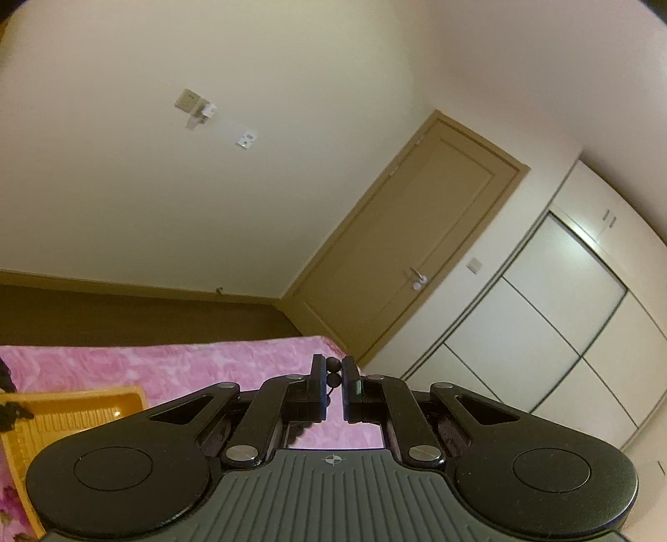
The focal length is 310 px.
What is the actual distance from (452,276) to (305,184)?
3.811 feet

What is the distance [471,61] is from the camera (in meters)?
1.689

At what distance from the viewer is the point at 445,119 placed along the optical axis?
2140mm

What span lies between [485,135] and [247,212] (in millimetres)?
1842

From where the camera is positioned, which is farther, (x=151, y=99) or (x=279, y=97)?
(x=279, y=97)

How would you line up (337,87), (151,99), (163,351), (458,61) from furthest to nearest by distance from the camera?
(458,61)
(337,87)
(151,99)
(163,351)

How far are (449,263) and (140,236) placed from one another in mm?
1916

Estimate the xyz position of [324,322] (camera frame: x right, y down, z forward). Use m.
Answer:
(-0.068, 0.275, 2.479)

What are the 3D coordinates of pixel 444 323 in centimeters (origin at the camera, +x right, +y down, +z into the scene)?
(76.7, 24.3, 204.2)

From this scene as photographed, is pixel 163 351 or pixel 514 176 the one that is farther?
pixel 514 176

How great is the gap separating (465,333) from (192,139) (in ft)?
6.599

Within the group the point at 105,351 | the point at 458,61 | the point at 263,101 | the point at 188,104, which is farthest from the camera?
the point at 458,61

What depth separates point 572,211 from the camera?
1718mm

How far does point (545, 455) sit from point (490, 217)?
225.2cm

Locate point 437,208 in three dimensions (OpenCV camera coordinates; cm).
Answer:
(76.5, -57.8, 213.5)

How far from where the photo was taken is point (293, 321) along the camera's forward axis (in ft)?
8.579

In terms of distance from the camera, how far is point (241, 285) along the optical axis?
214.5 centimetres

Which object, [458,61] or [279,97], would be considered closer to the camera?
[279,97]

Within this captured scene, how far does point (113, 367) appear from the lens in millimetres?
509

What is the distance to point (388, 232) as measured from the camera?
2.279 metres

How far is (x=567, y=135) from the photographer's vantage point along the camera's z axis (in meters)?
1.620

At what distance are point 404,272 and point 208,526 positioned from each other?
7.334 feet

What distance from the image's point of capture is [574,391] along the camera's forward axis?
1.588 meters
